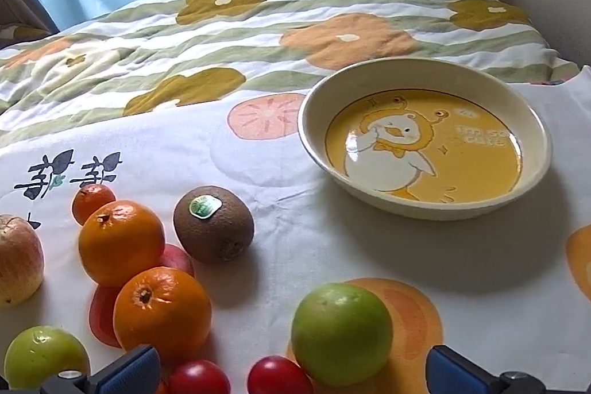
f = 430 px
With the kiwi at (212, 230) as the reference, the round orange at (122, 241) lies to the left in the picture.
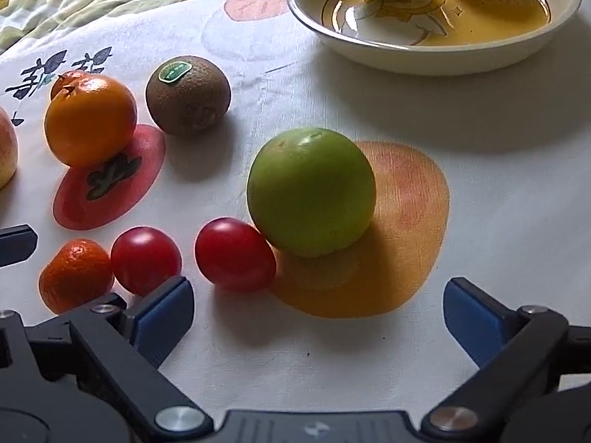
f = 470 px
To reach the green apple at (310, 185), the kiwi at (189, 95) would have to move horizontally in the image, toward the right.
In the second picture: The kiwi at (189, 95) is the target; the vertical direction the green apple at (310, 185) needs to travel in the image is up.
